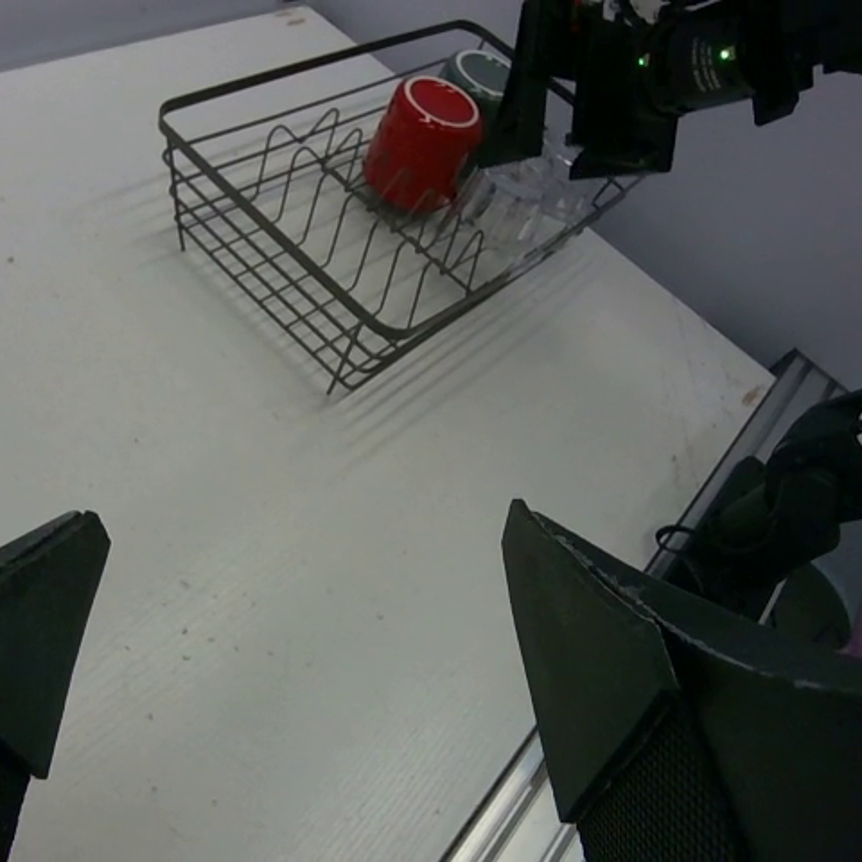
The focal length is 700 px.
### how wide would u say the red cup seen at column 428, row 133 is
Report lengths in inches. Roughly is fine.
3 in.

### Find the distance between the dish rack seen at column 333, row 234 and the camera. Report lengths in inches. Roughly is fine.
25 in.

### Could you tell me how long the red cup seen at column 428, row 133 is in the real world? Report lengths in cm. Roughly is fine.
12 cm.

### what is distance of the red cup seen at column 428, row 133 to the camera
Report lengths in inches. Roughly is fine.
23 in.

